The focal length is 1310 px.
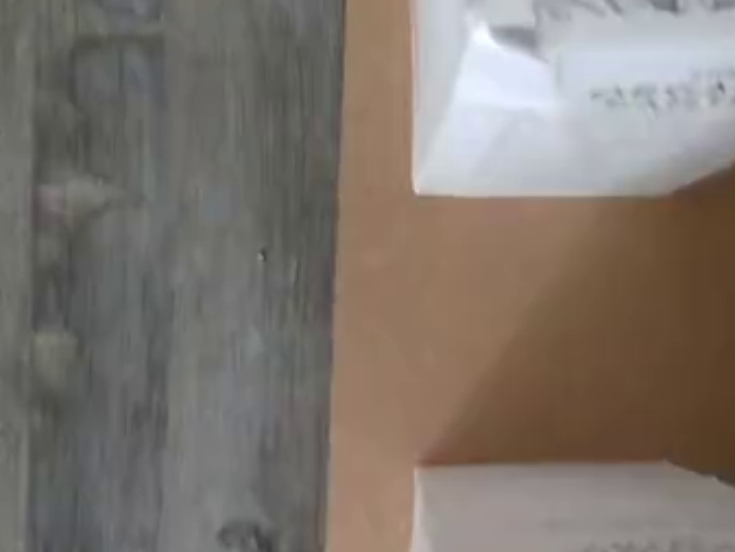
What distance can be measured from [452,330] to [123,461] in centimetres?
12.4

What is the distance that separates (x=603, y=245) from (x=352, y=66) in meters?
0.079

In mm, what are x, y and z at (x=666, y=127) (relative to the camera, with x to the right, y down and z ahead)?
(47, -23, 207)

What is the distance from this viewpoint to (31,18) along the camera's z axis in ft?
1.334

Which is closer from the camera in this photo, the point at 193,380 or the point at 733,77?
the point at 733,77

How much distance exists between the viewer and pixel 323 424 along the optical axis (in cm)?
40.3

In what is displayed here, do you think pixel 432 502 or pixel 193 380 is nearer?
pixel 432 502

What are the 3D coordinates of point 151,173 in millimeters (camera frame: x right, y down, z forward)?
(-65, -31, 405)

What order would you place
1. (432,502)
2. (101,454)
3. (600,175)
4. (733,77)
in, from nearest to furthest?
1. (733,77)
2. (432,502)
3. (600,175)
4. (101,454)

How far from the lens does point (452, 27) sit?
18.0 cm

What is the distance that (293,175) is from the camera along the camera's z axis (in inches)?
16.00

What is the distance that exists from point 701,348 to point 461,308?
6.3cm

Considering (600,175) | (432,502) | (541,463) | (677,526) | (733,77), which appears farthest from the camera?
(541,463)

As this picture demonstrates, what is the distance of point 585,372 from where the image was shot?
1.093ft

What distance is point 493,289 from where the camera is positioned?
33.5 centimetres

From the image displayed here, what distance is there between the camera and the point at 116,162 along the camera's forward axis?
0.405 metres

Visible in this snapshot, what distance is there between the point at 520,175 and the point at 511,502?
85 millimetres

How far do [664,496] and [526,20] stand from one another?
11.4cm

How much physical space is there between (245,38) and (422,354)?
0.422 ft

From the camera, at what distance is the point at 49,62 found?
0.406 metres

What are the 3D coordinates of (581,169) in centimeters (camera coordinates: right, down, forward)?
(4.4, -2.2, 27.2)

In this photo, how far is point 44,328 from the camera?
1.321 ft

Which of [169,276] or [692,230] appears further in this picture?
[169,276]
